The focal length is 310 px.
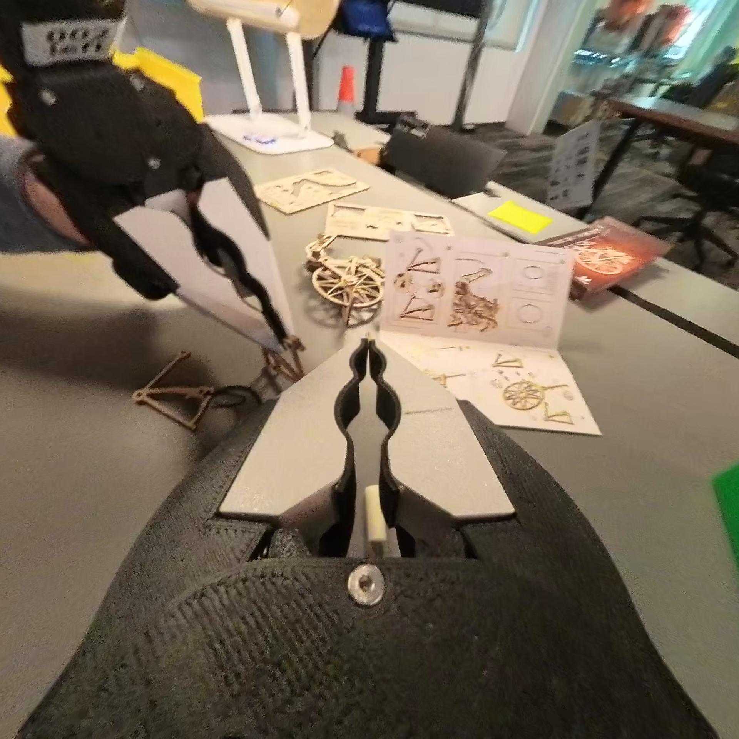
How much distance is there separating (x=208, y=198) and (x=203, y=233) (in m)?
0.019

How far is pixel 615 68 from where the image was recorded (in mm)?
4363

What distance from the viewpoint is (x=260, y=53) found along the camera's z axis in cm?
224.9

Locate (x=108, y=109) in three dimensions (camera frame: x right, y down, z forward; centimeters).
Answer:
(-12.5, -12.4, 14.8)

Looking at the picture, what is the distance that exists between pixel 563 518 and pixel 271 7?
2.230 ft

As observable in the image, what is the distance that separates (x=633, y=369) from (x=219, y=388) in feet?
1.138

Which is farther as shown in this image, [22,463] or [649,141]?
[649,141]

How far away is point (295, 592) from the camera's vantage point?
49mm

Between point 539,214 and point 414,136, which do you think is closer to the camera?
point 539,214

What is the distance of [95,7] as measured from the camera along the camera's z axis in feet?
0.384

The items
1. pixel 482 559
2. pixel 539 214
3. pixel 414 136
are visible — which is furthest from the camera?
pixel 414 136

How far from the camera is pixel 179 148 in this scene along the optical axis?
6.42 inches

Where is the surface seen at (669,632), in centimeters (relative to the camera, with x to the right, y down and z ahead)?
(14.8, 13.0, 15.3)

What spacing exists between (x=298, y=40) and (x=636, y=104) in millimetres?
2012

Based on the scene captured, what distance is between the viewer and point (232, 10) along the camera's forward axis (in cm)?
47.7

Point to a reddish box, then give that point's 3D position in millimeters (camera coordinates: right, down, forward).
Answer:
[607,251], at (303, -149, 394)

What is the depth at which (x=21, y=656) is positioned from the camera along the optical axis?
121mm

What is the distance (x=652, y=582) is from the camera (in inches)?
6.56
